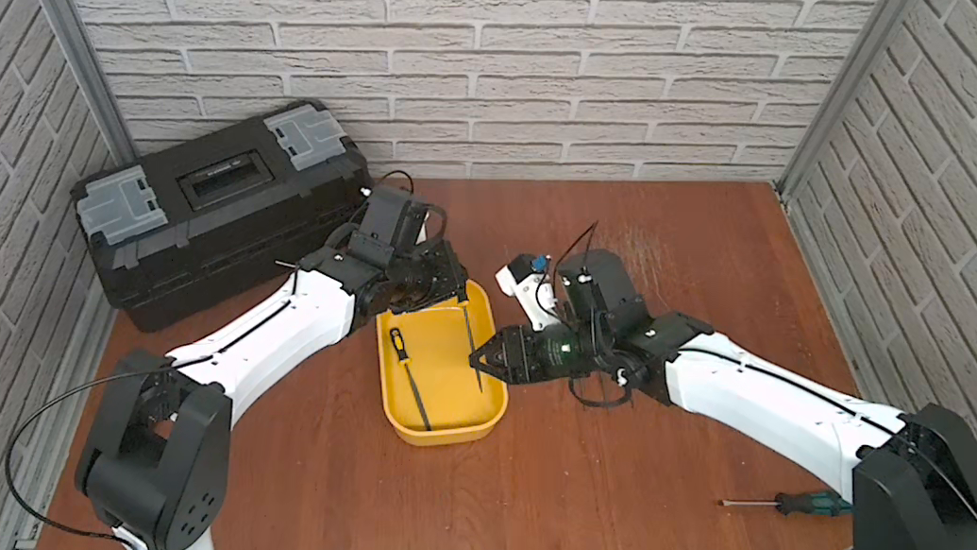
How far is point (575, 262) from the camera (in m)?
0.717
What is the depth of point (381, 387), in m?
0.899
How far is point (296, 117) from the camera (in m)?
1.079
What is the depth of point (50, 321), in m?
0.999
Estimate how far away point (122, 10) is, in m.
1.017
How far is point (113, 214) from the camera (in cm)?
94.2
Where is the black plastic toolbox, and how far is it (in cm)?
(168, 236), 92.9 cm
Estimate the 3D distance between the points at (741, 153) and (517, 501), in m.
0.753
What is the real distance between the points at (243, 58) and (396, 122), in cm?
27.0
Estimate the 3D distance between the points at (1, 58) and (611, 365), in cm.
83.5
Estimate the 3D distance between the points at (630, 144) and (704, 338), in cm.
65.9
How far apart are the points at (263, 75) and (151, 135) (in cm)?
25.7
